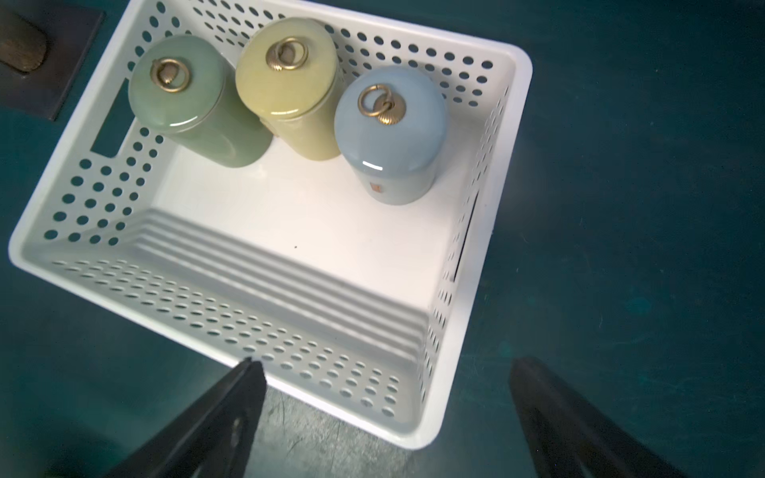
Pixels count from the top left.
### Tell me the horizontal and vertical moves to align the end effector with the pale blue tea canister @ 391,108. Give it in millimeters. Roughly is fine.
Move 5 millimeters to the right and 75 millimeters up to align with the pale blue tea canister @ 391,108.

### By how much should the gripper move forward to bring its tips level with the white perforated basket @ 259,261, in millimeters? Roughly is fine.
162 millimeters or so.

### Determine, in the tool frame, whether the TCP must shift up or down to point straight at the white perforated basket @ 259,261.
In the gripper's frame, the vertical direction toward the white perforated basket @ 259,261 is down.

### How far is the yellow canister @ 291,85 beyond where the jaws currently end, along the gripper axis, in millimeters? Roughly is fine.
Something like 152 millimeters.

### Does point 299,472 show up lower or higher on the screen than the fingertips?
Point 299,472 is lower in the photo.

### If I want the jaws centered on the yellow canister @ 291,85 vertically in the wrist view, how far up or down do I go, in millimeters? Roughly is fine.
Estimate: 88 millimeters up.

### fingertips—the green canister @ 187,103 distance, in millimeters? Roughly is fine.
Roughly 227 millimeters.

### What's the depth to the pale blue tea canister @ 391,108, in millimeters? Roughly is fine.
The camera is 175 millimeters from the pale blue tea canister @ 391,108.

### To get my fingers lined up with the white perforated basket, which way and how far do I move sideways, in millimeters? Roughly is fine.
Close to 124 millimeters to the left.

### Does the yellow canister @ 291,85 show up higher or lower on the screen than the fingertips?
In the photo, the yellow canister @ 291,85 appears higher than the fingertips.

